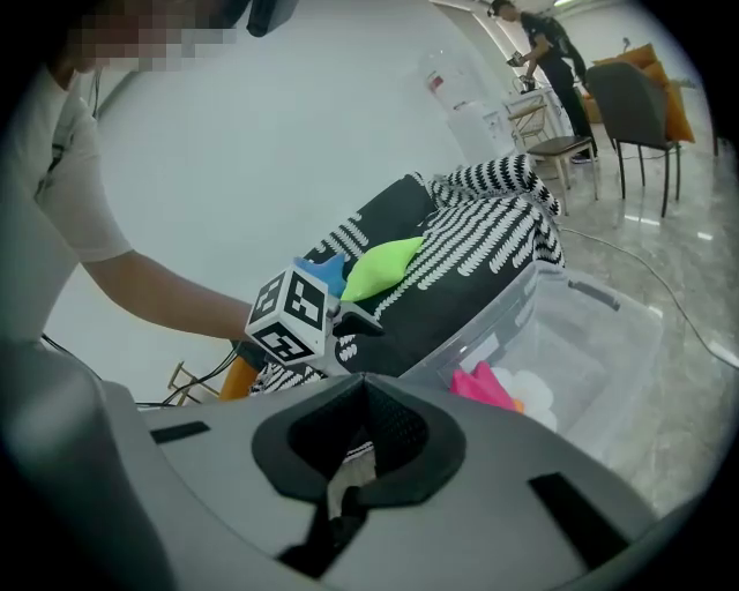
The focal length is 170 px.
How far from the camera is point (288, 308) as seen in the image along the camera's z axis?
156 millimetres

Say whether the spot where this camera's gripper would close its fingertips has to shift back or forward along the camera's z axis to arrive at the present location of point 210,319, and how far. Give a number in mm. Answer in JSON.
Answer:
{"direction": "forward", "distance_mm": 87}

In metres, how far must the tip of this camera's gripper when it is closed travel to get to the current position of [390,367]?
0.43

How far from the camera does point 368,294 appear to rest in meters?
0.66

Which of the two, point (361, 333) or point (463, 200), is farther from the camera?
point (463, 200)

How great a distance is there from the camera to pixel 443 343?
486 mm

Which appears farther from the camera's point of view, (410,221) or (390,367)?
(410,221)

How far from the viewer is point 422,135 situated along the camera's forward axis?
3.088 feet

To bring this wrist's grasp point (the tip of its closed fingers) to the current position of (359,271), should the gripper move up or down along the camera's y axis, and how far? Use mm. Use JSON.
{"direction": "up", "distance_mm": 132}

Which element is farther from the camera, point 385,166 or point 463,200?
point 385,166

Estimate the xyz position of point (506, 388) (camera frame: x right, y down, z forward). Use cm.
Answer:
(47.7, 32.3, 45.5)

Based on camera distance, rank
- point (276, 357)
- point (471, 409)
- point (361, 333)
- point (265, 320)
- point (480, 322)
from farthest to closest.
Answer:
point (480, 322) → point (361, 333) → point (276, 357) → point (265, 320) → point (471, 409)

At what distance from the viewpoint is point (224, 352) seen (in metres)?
0.98

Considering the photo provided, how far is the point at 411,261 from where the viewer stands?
721mm

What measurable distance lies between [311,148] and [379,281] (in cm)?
86.7

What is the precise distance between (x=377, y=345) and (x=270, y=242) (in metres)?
0.80

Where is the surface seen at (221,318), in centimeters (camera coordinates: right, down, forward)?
(-19.5, 3.5, 20.0)

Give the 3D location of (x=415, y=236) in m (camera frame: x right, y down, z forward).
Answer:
(0.275, -0.308, 0.914)

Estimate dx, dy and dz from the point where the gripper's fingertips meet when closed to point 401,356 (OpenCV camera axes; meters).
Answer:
(0.114, 0.134, 0.387)

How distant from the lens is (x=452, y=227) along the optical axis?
0.71m

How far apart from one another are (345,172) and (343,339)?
2.983 feet

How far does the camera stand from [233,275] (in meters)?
0.88

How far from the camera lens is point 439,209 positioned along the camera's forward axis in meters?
0.97

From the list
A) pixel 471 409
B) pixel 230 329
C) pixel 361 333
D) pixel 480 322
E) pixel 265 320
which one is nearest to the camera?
pixel 471 409

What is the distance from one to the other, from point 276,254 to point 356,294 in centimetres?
58.7

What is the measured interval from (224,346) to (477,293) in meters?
1.42

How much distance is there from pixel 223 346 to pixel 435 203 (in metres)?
1.66
